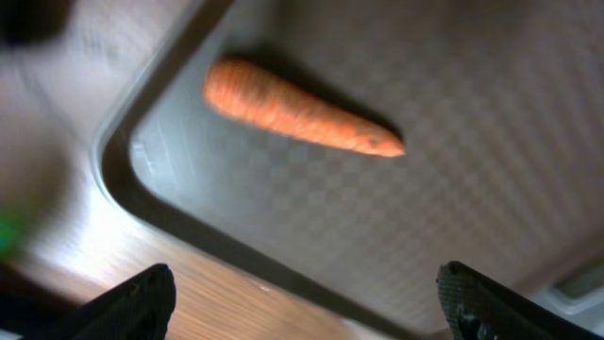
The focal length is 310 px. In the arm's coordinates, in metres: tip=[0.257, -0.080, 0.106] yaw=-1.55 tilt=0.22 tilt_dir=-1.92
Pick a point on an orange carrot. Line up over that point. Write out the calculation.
Orange carrot: at (260, 100)
Going straight down, the gripper lands at: (265, 132)
Gap right in the image ≈ -0.002 m
Gap up in the image ≈ 0.028 m
Image right, in the arm's axes = (cos(yaw), sin(yaw)) = (cos(-1.55), sin(-1.55)) = (0.021, -1.000)
Image up, in the arm's axes = (-sin(yaw), cos(yaw)) = (1.000, 0.021)
Move = gap right × image right + gap up × image up = -0.002 × (0.021, -1.000) + 0.028 × (1.000, 0.021) = (0.028, 0.003) m
New position = tip + move = (0.257, -0.080) + (0.028, 0.003) = (0.285, -0.077) m
Length of the move = √(0.028² + 0.003²) = 0.028 m
Lined up before the move (within 0.02 m)? 0.028 ≥ 0.02, so no
